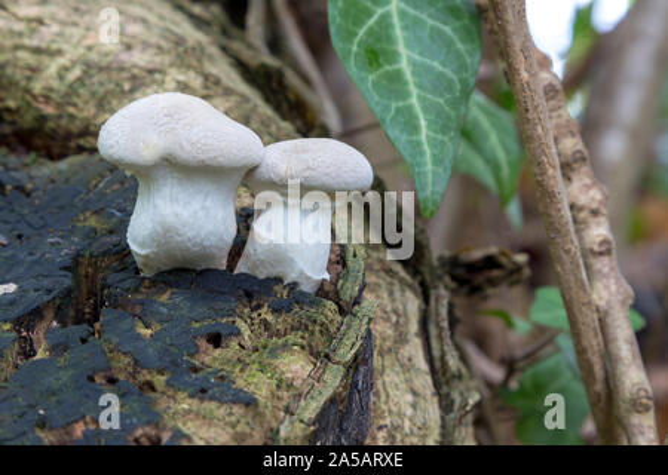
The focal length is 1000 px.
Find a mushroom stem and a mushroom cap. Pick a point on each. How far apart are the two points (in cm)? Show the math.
Mushroom stem: at (183, 217), depth ≈ 17.8 cm
Mushroom cap: at (177, 134), depth ≈ 16.9 cm
Gap across the image ≈ 1.4 cm
Depth gap = 17.8 - 16.9 = 0.9 cm
Distance = √(gap across the image² + depth gap²) = √(1.4² + 0.9²) = 1.7 cm
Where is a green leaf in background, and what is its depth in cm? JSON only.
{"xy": [490, 147], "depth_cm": 26.6}
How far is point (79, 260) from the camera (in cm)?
19.2
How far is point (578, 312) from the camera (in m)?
0.204
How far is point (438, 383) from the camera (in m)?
0.205
